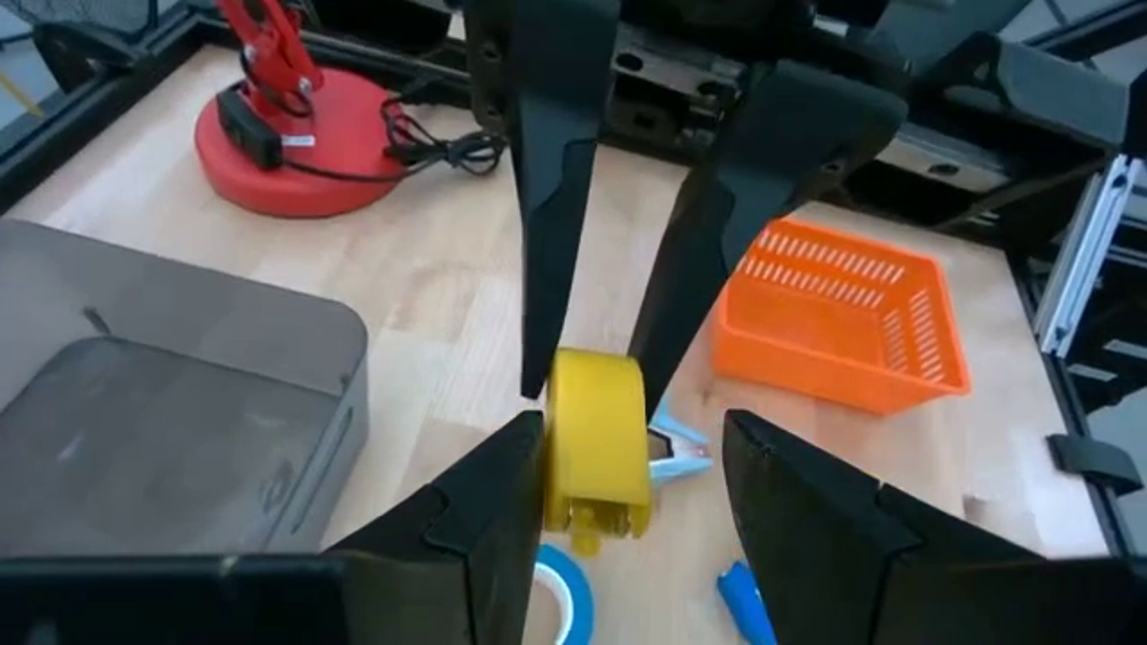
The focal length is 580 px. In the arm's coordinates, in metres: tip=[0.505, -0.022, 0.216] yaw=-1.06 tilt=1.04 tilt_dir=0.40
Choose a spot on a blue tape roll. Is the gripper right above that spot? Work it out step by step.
Blue tape roll: pixel (560, 574)
Where the gripper would land: (632, 429)
Gap right in the image ≈ 0.014 m, ignoring height (the point only appears left of the landing spot because of the viewpoint)
Gap up in the image ≈ 0.027 m, ignoring height (the point only appears below the landing spot because of the viewpoint)
Image right, in the arm's axes = (cos(yaw), sin(yaw)) = (cos(-1.06), sin(-1.06)) = (0.489, -0.872)
Image up, in the arm's axes = (-sin(yaw), cos(yaw)) = (0.872, 0.489)
Move = gap right * image right + gap up * image up = 0.014 * (0.489, -0.872) + 0.027 * (0.872, 0.489) = (0.030, 0.001) m
Target = tip + move = (0.505, -0.022) + (0.030, 0.001) = (0.535, -0.021) m
Distance to move = sqrt(0.030^2 + 0.001^2) = 0.030 m
Lined up (within 0.02 m)? 0.030 >= 0.02, so no
